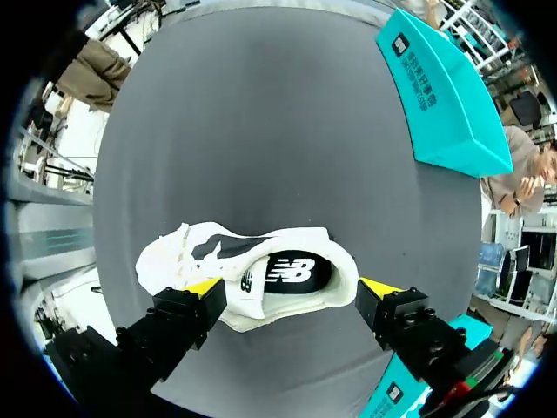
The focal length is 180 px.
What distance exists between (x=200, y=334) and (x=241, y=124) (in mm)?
265

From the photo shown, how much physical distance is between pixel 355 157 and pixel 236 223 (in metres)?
0.20

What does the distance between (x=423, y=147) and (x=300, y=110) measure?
8.91 inches

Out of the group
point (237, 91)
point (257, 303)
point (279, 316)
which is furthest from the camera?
point (237, 91)

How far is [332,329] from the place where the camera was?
10.22 inches

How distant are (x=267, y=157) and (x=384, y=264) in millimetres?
250

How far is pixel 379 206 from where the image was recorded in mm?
268

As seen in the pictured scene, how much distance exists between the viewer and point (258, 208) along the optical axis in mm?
248

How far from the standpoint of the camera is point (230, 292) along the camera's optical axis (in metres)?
0.14

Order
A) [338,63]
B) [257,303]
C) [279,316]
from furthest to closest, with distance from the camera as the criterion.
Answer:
[338,63] > [279,316] > [257,303]

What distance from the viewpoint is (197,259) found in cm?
17.0

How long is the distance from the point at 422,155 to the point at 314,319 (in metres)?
0.34

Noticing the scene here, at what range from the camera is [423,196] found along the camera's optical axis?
11.01 inches

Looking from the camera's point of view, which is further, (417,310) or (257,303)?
(257,303)

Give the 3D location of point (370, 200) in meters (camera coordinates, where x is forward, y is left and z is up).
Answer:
(0.266, -0.121, 0.021)

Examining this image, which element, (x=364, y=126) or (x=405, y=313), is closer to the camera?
(x=405, y=313)

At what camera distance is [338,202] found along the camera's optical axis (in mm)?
260

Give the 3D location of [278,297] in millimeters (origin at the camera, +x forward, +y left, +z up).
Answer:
(193, 16, -94)

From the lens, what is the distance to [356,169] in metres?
0.26

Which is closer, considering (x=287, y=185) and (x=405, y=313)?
(x=405, y=313)

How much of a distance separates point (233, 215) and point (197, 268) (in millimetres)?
98

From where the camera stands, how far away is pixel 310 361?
256 millimetres

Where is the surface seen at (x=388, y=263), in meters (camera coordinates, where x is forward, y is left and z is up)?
(0.270, -0.162, -0.082)
